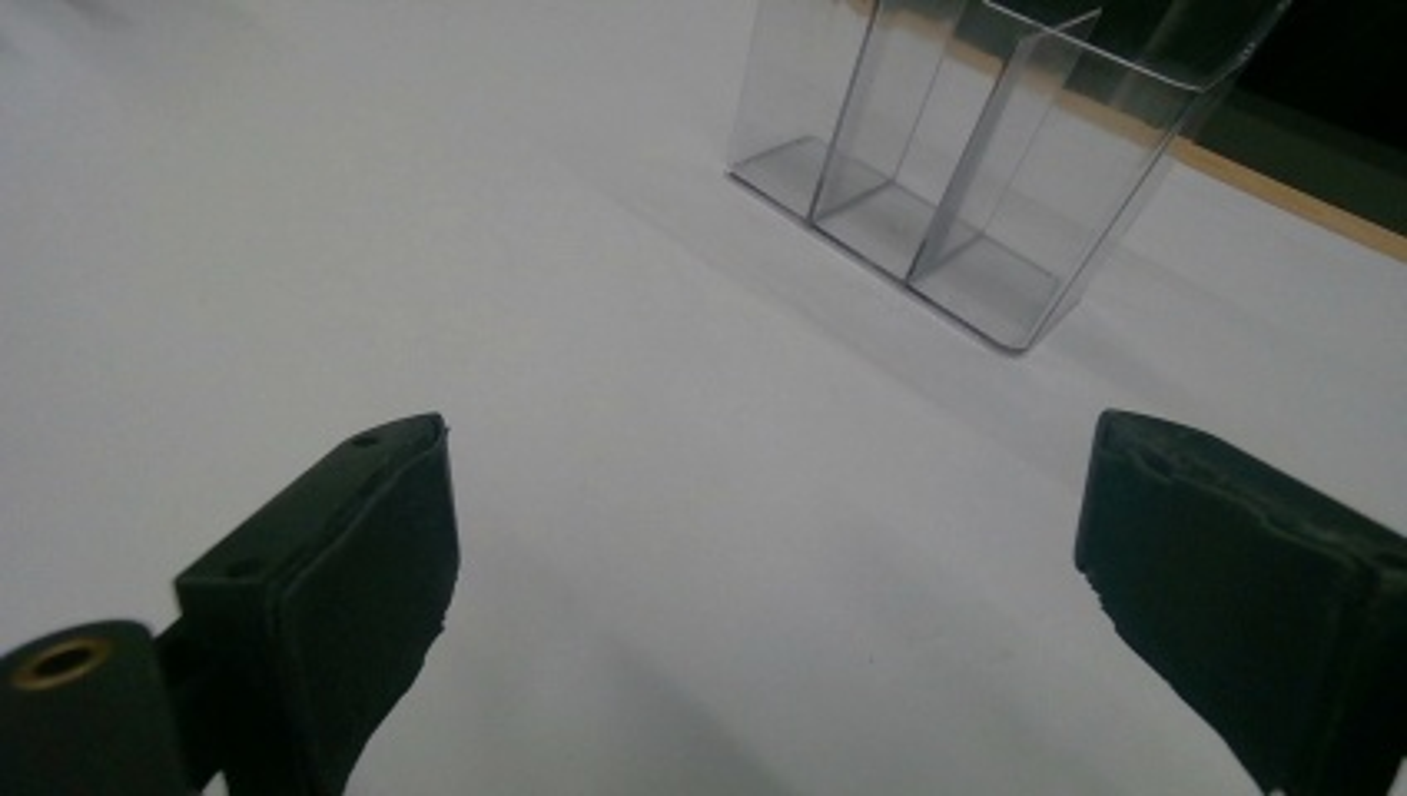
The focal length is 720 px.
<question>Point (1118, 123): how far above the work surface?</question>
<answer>It's 7.5 centimetres up.</answer>
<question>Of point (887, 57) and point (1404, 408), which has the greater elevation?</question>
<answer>Point (887, 57) is higher.</answer>
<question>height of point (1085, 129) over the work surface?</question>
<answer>Its height is 7.0 centimetres.</answer>
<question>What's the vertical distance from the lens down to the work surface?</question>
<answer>The camera is at 13.8 centimetres.</answer>
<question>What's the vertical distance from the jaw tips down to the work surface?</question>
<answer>I'd estimate 5.5 centimetres.</answer>
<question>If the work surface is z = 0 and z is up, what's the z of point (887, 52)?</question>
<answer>It's 6.5 centimetres up.</answer>
